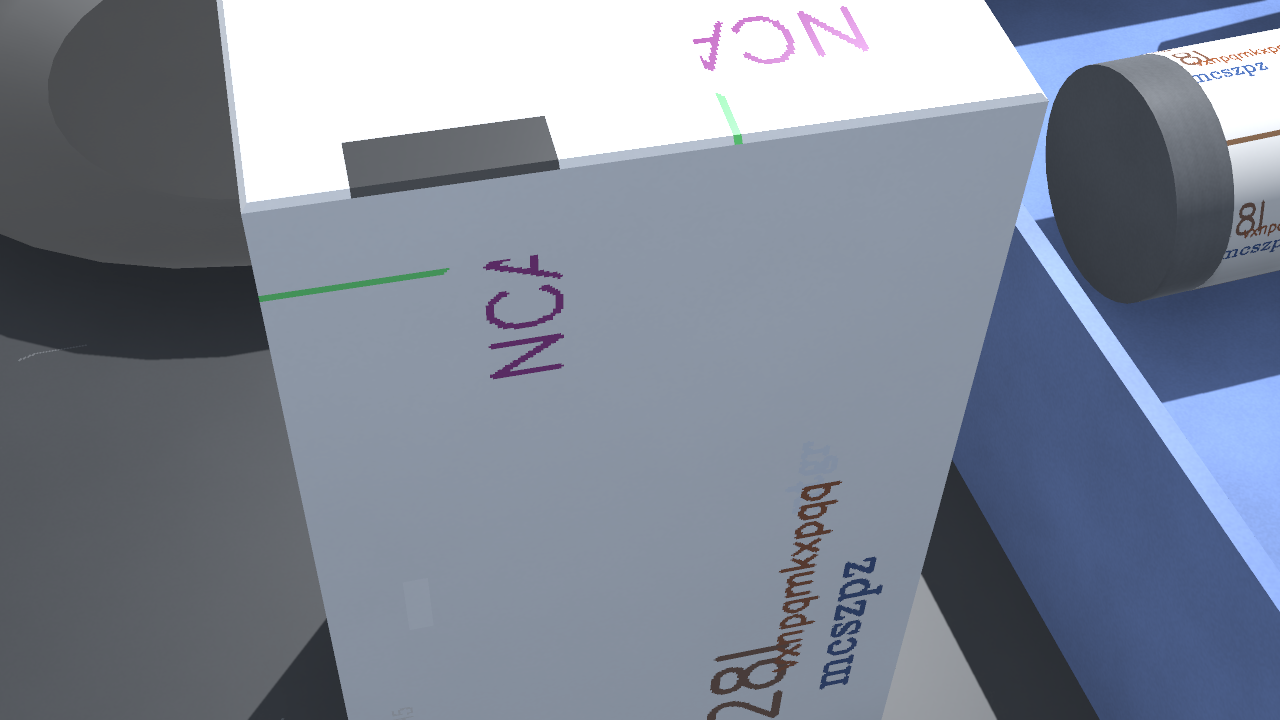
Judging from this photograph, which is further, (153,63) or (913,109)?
(153,63)

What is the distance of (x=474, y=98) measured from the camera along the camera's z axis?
7.47 inches

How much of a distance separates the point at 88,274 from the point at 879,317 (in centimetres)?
26.3

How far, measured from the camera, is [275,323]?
190 mm

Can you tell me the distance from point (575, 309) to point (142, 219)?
24.3 centimetres

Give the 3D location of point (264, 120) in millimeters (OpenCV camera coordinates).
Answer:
(-43, -28, 186)

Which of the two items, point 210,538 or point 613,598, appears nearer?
point 613,598

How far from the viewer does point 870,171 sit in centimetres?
19.5

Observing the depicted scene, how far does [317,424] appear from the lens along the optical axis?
0.671 ft

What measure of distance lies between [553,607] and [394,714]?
34mm

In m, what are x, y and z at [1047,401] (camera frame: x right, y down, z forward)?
(0.082, 0.008, 0.327)

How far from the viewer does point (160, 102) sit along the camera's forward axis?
1.487 feet

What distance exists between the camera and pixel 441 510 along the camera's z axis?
22.4 cm

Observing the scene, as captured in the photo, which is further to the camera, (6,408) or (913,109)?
(6,408)

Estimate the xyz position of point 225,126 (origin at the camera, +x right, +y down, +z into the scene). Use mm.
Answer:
(-114, -64, 447)

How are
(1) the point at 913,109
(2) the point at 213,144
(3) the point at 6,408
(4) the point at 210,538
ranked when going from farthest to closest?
(2) the point at 213,144 > (3) the point at 6,408 > (4) the point at 210,538 > (1) the point at 913,109

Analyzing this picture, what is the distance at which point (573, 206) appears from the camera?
0.615ft

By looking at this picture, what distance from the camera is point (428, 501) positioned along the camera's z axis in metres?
0.221

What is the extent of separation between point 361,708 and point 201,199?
8.22 inches

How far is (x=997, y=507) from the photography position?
361mm

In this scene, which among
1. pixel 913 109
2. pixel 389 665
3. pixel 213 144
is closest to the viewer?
pixel 913 109

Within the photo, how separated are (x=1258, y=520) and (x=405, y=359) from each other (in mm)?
240
